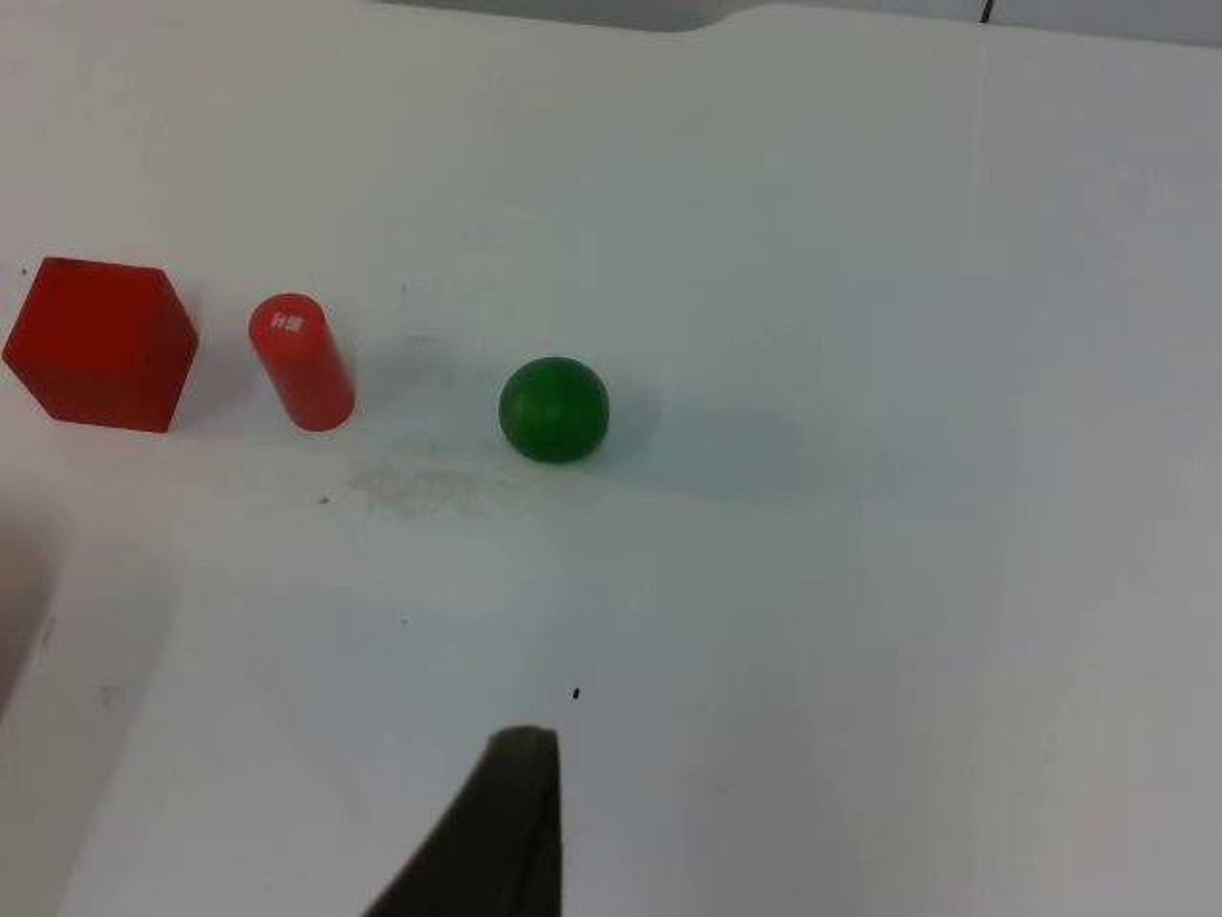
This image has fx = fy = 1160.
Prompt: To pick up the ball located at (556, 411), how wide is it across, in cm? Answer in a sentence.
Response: Measured across, the ball located at (556, 411) comes to 4.3 cm.

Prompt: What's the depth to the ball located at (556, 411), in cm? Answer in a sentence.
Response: The ball located at (556, 411) lies at roughly 45.5 cm from the camera.

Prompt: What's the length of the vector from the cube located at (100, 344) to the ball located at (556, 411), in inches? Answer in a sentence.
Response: The estimated distance from the ball located at (556, 411) to the cube located at (100, 344) is 7.0 in.

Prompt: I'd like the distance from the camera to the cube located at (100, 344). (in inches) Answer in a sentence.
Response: Seen from the camera, the cube located at (100, 344) lies at a depth of 17.7 in.

